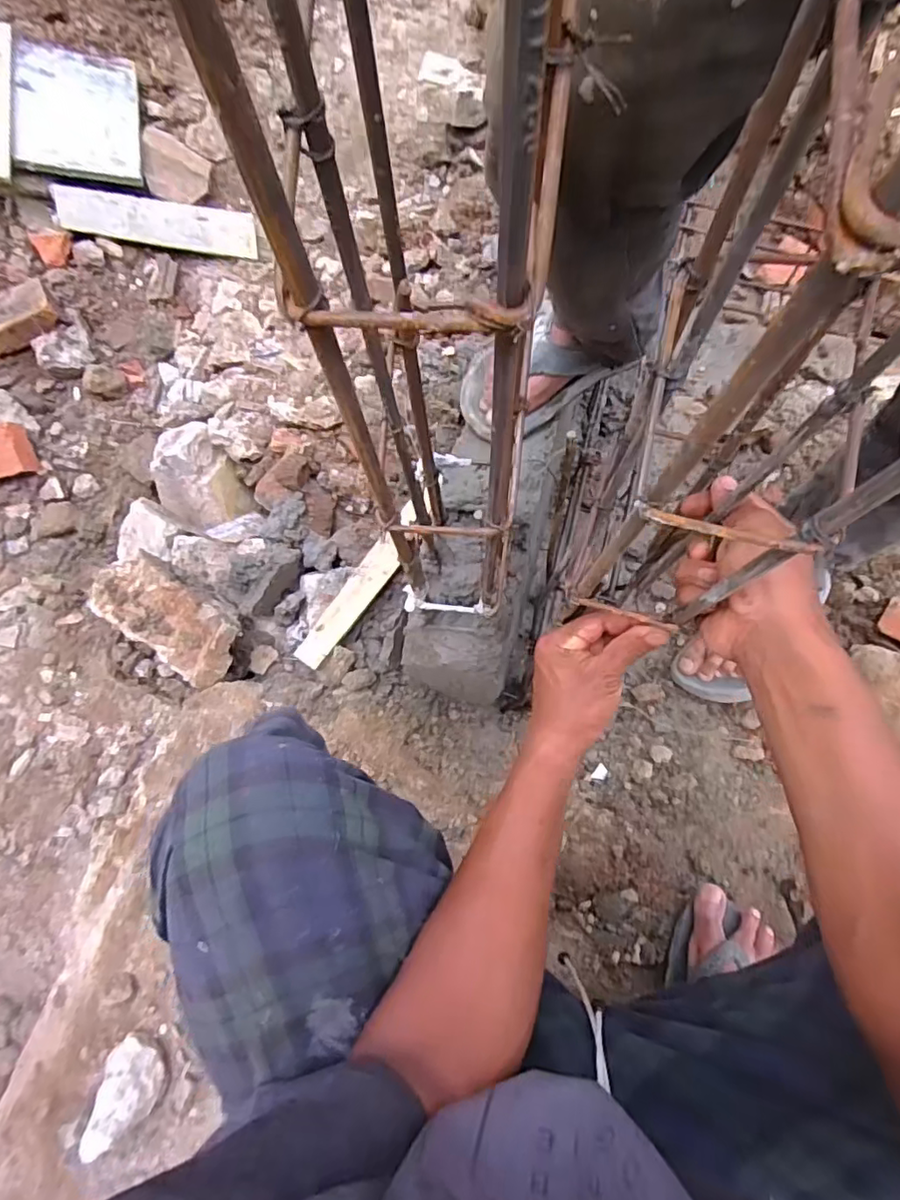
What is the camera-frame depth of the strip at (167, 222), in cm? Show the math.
Opposite edges: (54, 207), (258, 239)
Actual size parallel to the image plane ~ 35.6 cm
Size in the image = sqrt((258 - 54)**2 + (239 - 207)**2) = 206 px
Focal length ~ 580 px
Depth = focal length * actual size / size in the image = 580 * 35.6 / 206 = 100.2 cm
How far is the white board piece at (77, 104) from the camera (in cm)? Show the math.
Opposite edges: (77, 52), (77, 179)
Actual size parallel to the image plane ~ 20.9 cm
Size in the image = 179 - 52 = 127 px
Depth = focal length * actual size / size in the image = 580 * 20.9 / 127 = 95.4 cm
